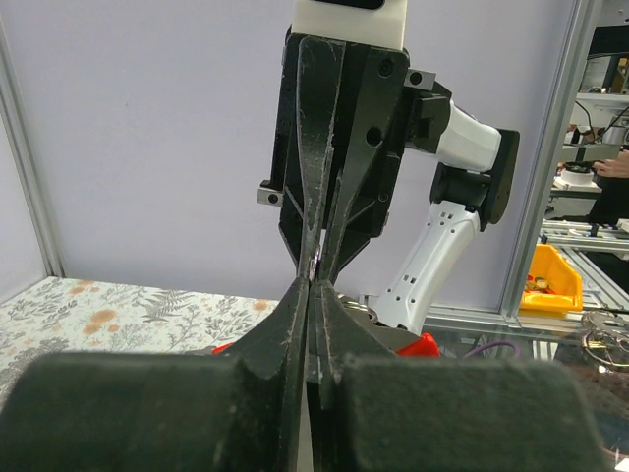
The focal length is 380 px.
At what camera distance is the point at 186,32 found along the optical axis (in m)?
0.675

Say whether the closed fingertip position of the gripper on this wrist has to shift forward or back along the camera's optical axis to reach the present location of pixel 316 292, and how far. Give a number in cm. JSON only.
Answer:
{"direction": "back", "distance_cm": 2.4}

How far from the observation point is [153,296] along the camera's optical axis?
2.645ft

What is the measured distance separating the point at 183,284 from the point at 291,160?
0.760 meters

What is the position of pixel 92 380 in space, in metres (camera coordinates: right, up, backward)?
(-0.019, -0.012, -0.032)

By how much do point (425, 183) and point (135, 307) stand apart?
625 millimetres

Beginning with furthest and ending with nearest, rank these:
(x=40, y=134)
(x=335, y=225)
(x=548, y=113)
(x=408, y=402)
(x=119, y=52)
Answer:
(x=40, y=134) → (x=119, y=52) → (x=548, y=113) → (x=335, y=225) → (x=408, y=402)

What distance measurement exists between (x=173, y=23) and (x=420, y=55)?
0.436 metres

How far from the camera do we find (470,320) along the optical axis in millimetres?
756

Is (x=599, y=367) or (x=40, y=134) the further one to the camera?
(x=40, y=134)

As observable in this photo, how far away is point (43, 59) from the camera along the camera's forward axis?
2.409 ft

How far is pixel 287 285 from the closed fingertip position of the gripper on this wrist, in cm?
70.9

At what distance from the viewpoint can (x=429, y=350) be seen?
45.2 centimetres

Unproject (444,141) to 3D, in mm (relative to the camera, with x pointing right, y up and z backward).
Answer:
(133, 104, -395)

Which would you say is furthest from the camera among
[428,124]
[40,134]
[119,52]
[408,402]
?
[40,134]

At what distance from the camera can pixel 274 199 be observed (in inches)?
9.14

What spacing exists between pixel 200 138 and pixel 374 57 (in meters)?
0.639

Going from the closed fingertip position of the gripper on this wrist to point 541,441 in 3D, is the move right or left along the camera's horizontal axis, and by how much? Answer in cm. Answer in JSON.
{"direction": "right", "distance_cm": 2.1}

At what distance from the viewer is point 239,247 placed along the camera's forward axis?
2.730 ft

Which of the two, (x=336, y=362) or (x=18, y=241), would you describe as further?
(x=18, y=241)

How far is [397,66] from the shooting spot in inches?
6.95

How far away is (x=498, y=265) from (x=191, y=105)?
26.61 inches

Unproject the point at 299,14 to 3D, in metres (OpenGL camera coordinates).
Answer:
(-0.008, 0.107, -0.180)

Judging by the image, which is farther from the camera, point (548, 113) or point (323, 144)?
point (548, 113)

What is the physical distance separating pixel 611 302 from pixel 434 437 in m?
1.036

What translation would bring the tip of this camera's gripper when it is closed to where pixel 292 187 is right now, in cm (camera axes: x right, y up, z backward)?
(-1.0, 4.8, -6.0)

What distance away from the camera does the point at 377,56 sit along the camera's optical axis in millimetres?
175
